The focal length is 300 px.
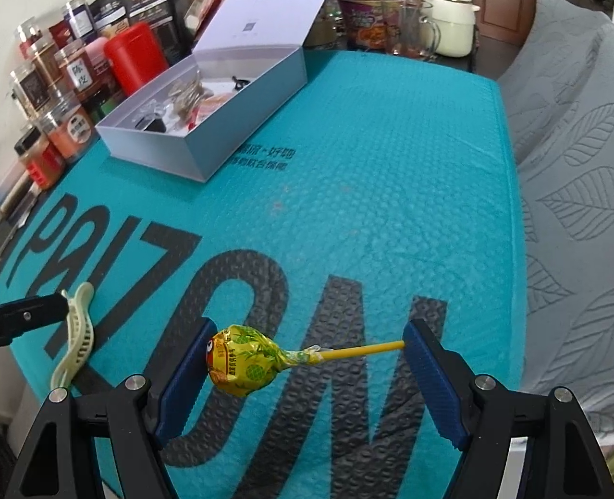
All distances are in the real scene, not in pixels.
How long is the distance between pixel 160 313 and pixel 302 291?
113 millimetres

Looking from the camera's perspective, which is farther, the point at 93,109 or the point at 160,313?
the point at 93,109

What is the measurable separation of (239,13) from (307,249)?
0.445m

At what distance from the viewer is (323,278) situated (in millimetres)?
207

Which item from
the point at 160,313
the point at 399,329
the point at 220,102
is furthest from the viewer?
the point at 220,102

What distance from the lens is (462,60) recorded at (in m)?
0.412

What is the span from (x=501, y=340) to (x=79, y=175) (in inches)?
21.90

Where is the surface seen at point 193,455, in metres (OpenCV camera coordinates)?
(-0.072, 0.131, 0.144)

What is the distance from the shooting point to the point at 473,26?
1.159ft

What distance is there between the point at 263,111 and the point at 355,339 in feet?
0.889

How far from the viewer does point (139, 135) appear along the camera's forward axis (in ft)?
0.896

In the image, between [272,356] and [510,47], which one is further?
[510,47]

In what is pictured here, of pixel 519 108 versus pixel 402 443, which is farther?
pixel 519 108

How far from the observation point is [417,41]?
36.5cm

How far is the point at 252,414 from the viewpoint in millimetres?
160

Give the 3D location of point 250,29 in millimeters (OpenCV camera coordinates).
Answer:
(-90, -342, 361)

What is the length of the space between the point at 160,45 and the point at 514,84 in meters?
0.851

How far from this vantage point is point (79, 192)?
328 mm

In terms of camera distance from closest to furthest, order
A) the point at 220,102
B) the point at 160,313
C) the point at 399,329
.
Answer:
the point at 399,329 → the point at 160,313 → the point at 220,102

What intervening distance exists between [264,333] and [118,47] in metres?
0.543

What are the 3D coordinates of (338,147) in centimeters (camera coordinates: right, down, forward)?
(3.1, -10.2, 28.2)

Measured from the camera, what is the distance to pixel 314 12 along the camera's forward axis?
324 millimetres

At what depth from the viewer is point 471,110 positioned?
0.286m
